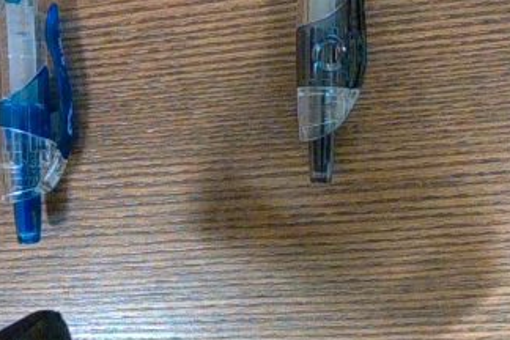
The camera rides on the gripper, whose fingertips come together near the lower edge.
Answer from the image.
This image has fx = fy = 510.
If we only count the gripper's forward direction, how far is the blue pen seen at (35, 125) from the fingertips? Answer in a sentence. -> Ignoring sideways offset, the blue pen seen at (35, 125) is ahead of the fingertips along the tool axis by 3.6 cm.
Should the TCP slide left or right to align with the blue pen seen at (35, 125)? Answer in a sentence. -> Horizontally, the blue pen seen at (35, 125) is offset from the gripper to the left.
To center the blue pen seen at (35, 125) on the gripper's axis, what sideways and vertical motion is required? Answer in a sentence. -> The alignment correction needed for the blue pen seen at (35, 125) in the end effector's frame is 6.5 cm left and 2.8 cm up.
